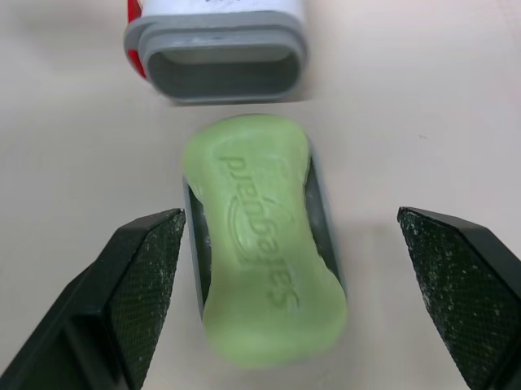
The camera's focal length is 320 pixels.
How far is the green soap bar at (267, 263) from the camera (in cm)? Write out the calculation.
Actual span ≈ 8.0 cm
Edges: (246, 116), (282, 363)
Span in pixels = √((282 − 246)² + (363 − 116)²) = 250 px
Depth = focal length × actual span ÷ span in pixels = 320 × 8.0 ÷ 250 = 10.2 cm
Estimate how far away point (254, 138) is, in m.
0.110
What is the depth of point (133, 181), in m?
0.133
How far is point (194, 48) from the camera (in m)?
0.114
